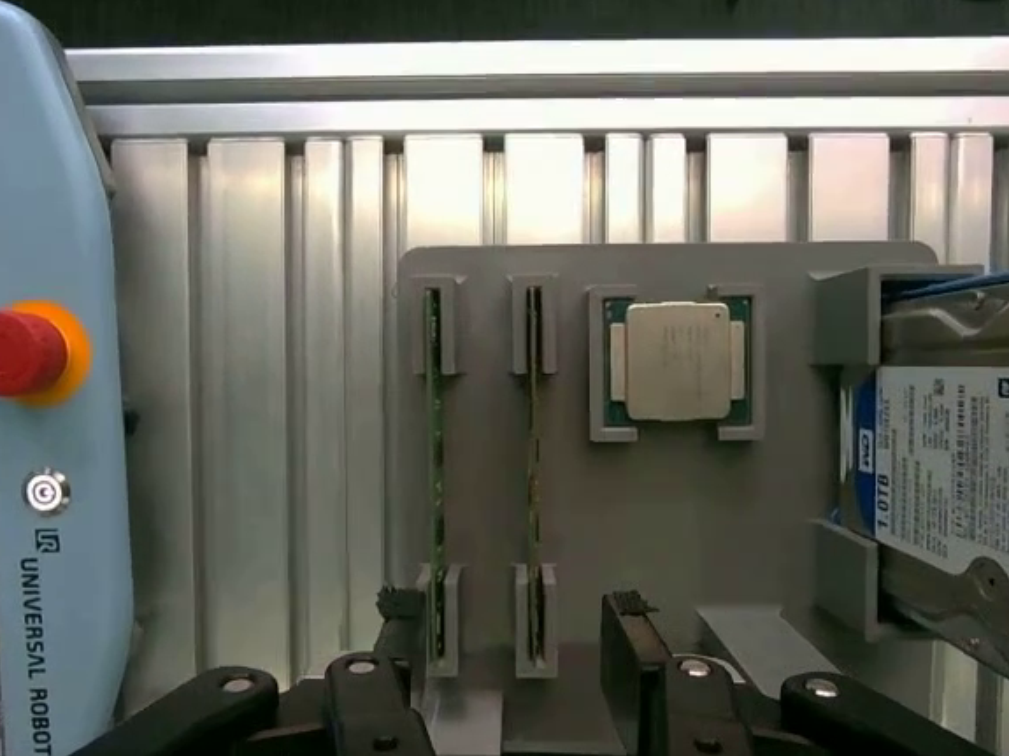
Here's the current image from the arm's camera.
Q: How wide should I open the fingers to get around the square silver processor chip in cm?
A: 3.8
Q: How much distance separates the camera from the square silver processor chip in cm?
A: 25.3
